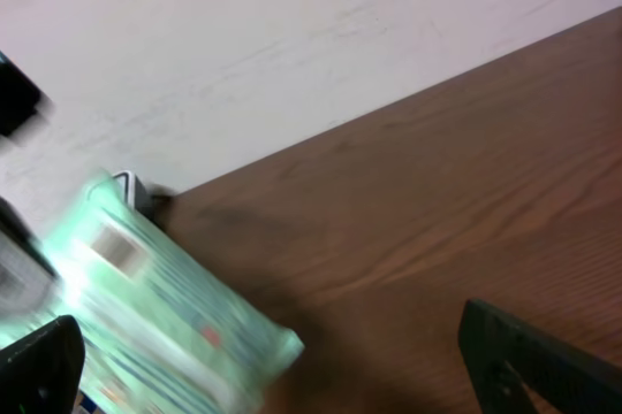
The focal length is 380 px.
### How does the arm need to move the fingertips, in the gripper frame, to reach the teal pack at pixel [187, 351]? Roughly is fine. Don't use digits.
Three centimetres left, four centimetres down, four centimetres forward.

